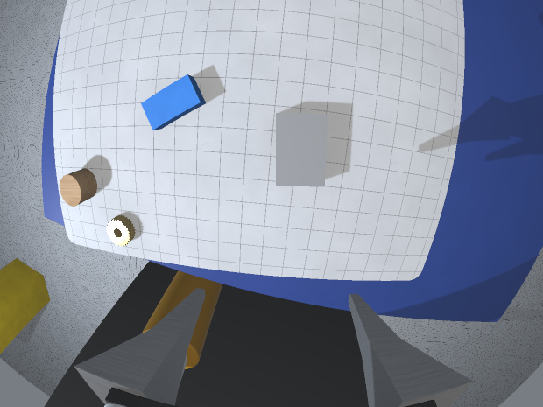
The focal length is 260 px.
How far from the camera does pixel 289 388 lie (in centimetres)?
48.0

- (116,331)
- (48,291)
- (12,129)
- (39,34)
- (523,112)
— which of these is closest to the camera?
(523,112)

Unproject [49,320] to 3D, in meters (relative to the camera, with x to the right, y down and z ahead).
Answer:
(-1.753, 0.922, 1.315)

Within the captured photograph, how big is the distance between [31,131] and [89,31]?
1.246 metres

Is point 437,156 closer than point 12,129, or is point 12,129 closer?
point 437,156

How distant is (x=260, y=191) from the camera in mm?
236

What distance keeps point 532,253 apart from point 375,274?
31.3cm

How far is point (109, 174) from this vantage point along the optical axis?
0.768 ft

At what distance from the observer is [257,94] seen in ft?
0.680

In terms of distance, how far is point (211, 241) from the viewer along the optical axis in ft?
0.834

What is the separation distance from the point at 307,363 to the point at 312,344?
7.5cm

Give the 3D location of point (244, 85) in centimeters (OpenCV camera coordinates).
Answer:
(-2.3, -10.3, 20.5)

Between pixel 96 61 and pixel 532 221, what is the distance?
1.973ft

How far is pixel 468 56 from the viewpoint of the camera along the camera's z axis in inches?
7.09

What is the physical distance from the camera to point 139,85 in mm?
204

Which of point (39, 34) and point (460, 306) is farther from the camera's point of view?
point (39, 34)

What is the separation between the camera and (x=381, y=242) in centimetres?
24.9
